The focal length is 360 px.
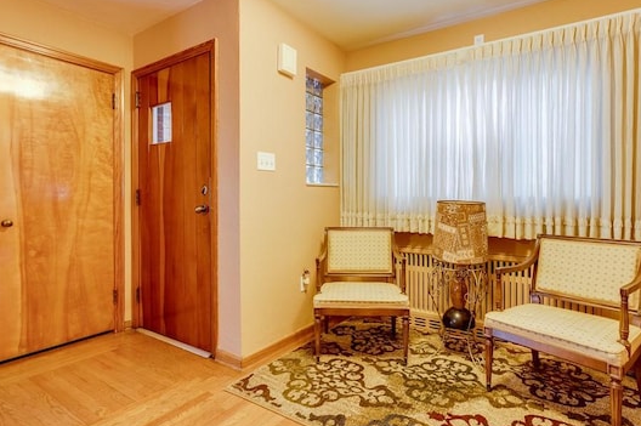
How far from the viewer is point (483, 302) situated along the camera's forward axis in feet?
8.79

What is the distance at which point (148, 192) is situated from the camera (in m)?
2.97

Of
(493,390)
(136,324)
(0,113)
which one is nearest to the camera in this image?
(493,390)

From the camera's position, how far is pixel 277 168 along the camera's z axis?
262cm

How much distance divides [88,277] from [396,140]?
2684mm

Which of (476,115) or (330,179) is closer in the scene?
(476,115)

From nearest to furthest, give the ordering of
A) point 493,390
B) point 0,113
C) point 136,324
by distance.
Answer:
point 493,390, point 0,113, point 136,324

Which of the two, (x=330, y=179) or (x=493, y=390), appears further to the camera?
(x=330, y=179)

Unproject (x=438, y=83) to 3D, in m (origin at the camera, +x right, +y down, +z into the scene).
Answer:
(0.93, -1.01, 2.82)

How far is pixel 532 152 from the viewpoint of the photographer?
2.46 meters

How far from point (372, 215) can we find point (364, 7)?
159 centimetres

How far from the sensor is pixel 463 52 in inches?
107

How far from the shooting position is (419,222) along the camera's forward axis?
2917mm

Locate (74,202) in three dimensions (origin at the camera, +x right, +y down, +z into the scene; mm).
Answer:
(-1831, -79, 2747)

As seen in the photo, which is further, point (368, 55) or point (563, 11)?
point (368, 55)

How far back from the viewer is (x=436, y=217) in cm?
252

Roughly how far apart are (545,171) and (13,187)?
356 cm

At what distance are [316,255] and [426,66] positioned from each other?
1765mm

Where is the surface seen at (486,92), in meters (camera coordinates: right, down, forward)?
(1.21, -0.87, 2.62)

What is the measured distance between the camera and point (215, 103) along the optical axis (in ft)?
8.03

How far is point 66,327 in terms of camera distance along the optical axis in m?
2.70

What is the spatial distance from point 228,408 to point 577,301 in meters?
2.04

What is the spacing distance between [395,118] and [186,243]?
6.39ft
